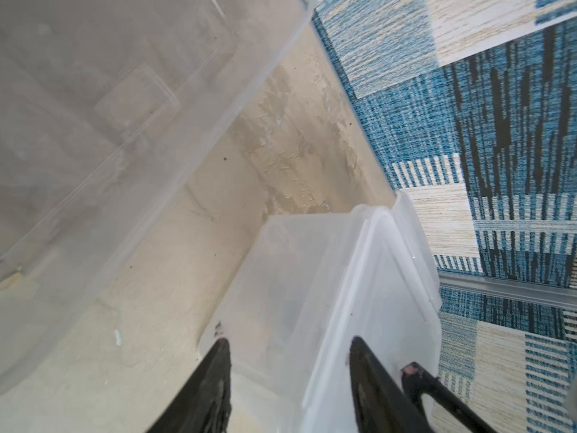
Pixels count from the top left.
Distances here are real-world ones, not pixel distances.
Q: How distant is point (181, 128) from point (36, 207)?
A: 8.8cm
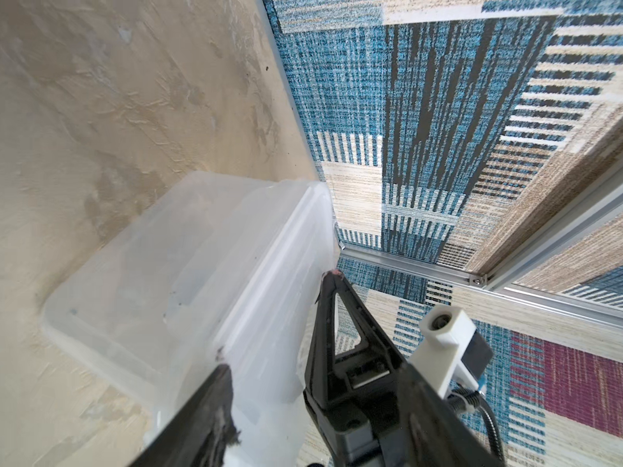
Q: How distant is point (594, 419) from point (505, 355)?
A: 15.8cm
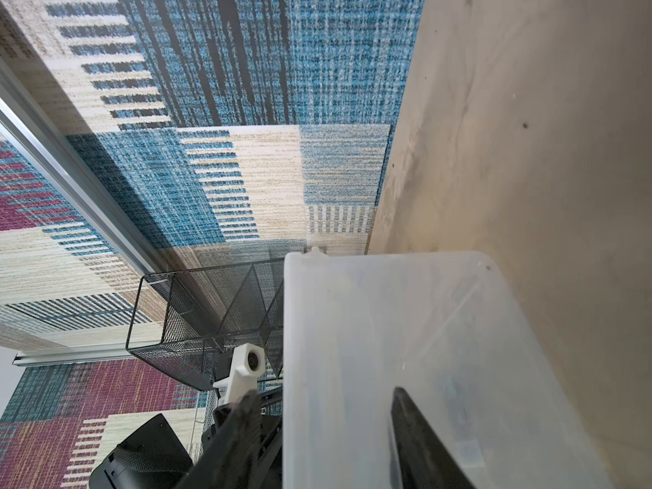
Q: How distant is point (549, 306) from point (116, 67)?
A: 40.3cm
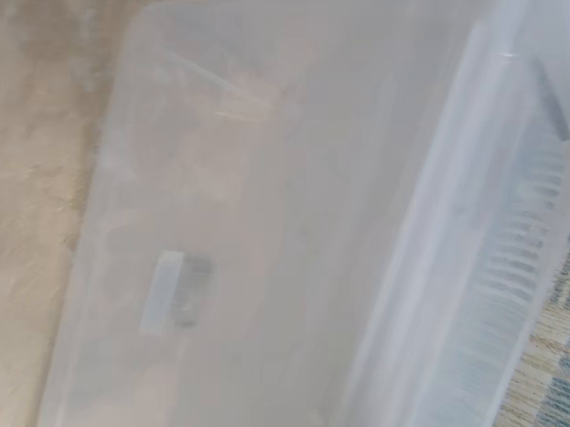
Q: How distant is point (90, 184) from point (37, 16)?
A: 4.7cm
